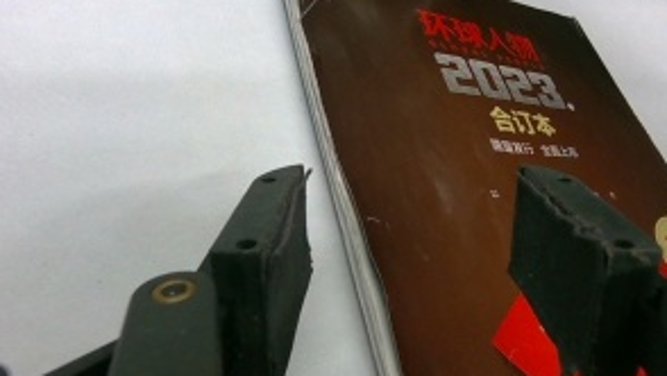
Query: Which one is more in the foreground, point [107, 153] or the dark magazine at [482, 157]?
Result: point [107, 153]
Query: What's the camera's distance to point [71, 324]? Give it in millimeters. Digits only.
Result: 111
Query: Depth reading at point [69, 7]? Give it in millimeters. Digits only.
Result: 152
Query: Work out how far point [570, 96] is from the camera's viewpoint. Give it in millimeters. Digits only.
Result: 253
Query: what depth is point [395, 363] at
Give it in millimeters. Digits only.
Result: 127
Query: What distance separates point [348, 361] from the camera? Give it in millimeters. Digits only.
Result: 131
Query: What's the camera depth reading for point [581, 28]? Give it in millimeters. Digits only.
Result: 313
